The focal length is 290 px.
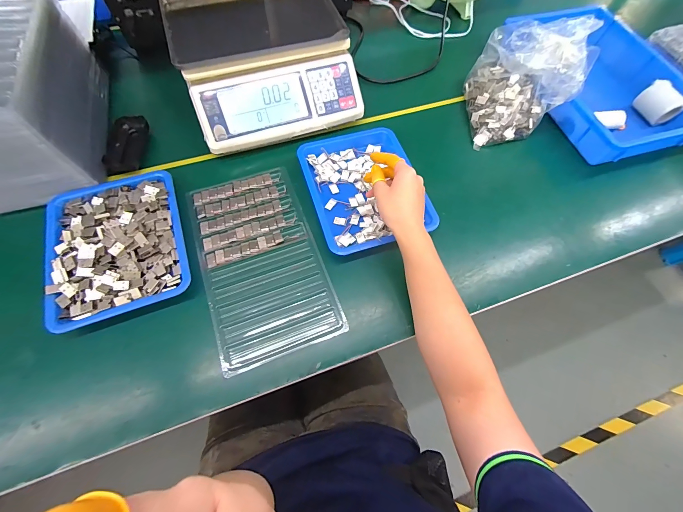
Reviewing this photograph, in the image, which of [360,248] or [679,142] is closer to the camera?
[360,248]

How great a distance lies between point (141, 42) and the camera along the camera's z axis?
575 mm

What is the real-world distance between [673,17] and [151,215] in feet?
4.717

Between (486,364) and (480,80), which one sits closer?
(486,364)

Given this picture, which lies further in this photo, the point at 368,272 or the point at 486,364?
the point at 368,272

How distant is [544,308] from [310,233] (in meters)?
1.149

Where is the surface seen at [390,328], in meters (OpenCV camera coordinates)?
(0.066, 0.099, 0.402)

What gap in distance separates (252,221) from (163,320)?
0.185m

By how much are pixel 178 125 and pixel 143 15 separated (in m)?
0.191

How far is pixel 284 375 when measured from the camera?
14.81 inches

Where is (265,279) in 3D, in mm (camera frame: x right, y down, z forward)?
(-109, 34, 424)

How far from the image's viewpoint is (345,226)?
0.458 m

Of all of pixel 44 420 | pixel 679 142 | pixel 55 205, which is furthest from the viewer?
pixel 679 142

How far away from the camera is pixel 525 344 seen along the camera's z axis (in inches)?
45.15

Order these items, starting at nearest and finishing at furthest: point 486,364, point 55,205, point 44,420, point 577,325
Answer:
point 486,364 → point 44,420 → point 55,205 → point 577,325

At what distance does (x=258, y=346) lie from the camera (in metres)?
0.389

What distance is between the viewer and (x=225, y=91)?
1.548 ft

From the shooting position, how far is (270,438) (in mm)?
481

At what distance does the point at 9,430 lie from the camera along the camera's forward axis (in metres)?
0.378

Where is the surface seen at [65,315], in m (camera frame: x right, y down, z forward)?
(-0.354, 0.076, 0.379)

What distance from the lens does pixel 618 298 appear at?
120.3 cm

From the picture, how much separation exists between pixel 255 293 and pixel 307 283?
0.241 feet

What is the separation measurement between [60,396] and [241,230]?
331mm
